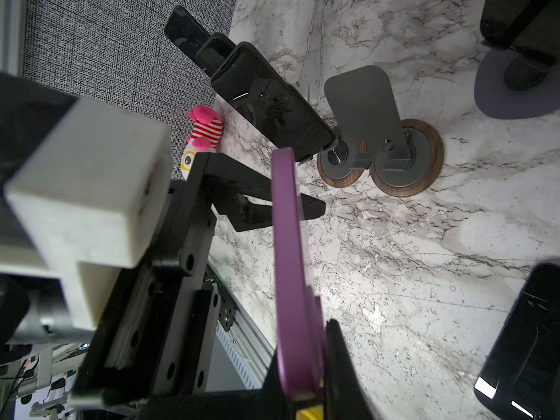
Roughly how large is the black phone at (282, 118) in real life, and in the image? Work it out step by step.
Physical size ≈ 14.5 cm
Edges: (225, 60), (316, 152)
Size in pixels = √((316 - 225)² + (152 - 60)²) = 129 px
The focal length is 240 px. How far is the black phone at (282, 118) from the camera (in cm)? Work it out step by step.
Distance = focal length · physical size / size in pixels = 240 · 14.5 / 129 = 27.0 cm
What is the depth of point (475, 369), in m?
0.240
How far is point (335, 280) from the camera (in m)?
0.364
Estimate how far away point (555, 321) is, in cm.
20.0
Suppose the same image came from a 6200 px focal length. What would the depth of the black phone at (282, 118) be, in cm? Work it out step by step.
Distance = focal length · physical size / size in pixels = 6200 · 14.5 / 129 = 696.9 cm
